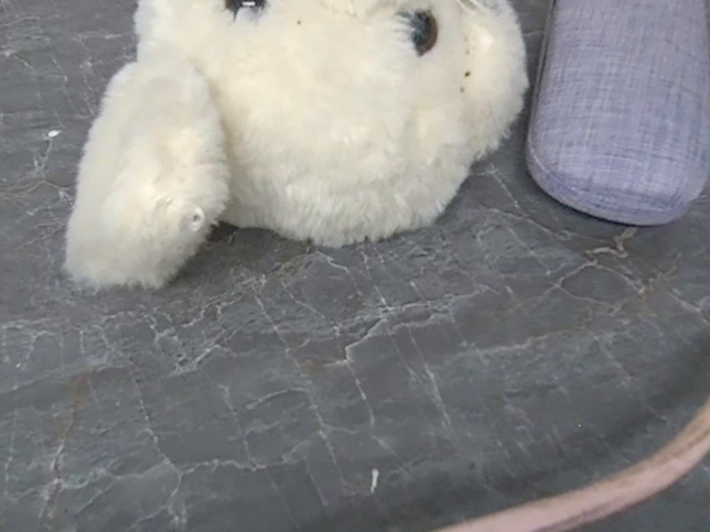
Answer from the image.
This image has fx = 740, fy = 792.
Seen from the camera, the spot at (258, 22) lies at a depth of 208 mm.
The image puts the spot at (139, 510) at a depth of 196 mm.
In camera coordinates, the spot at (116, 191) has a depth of 189 mm.
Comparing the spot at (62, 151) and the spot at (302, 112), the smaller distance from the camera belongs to the spot at (302, 112).
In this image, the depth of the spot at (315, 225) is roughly 234 mm.
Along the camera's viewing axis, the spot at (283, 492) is 202 mm out.
